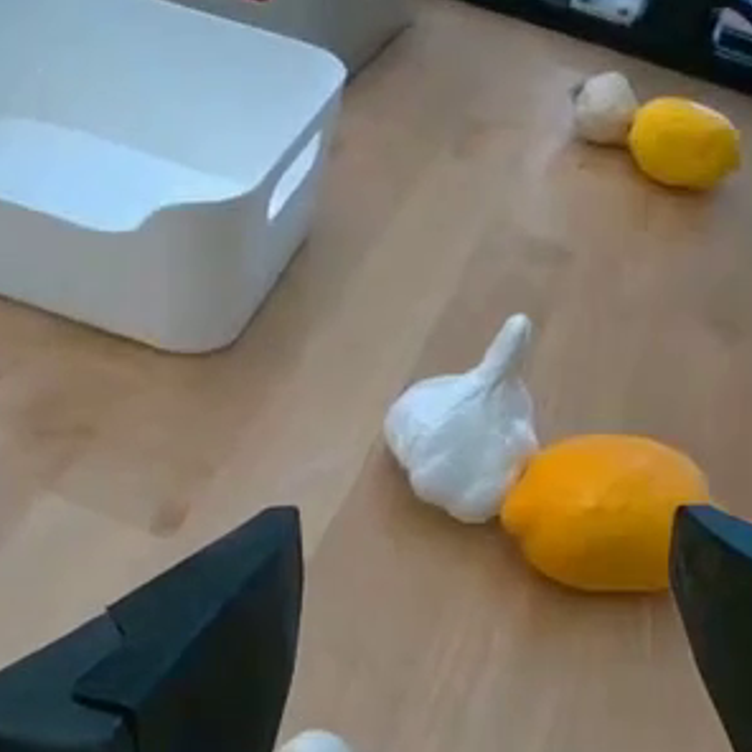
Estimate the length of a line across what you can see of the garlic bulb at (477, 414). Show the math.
Physical size ≈ 4.3 cm
Edge pixels: (450, 375), (519, 475)
Apparent size = √((519 − 450)² + (475 − 375)²) = 121 px
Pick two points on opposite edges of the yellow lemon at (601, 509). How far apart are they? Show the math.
Physical size ≈ 5.4 cm
Edge pixels: (567, 583), (635, 438)
Apparent size = √((635 − 567)² + (583 − 438)²) = 160 px
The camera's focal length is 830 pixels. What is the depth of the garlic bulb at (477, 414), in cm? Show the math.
Depth = focal length × physical size ÷ apparent size = 830 × 4.3 ÷ 121 = 29.5 cm
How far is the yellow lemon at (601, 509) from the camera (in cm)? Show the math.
Depth = focal length × physical size ÷ apparent size = 830 × 5.4 ÷ 160 = 28.0 cm
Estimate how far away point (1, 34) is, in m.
0.395
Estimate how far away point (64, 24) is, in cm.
39.0
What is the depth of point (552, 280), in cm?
41.9
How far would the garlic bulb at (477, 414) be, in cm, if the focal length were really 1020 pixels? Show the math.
Depth = focal length × physical size ÷ apparent size = 1020 × 4.3 ÷ 121 = 36.2 cm
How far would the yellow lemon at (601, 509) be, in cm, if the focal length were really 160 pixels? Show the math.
Depth = focal length × physical size ÷ apparent size = 160 × 5.4 ÷ 160 = 5.4 cm
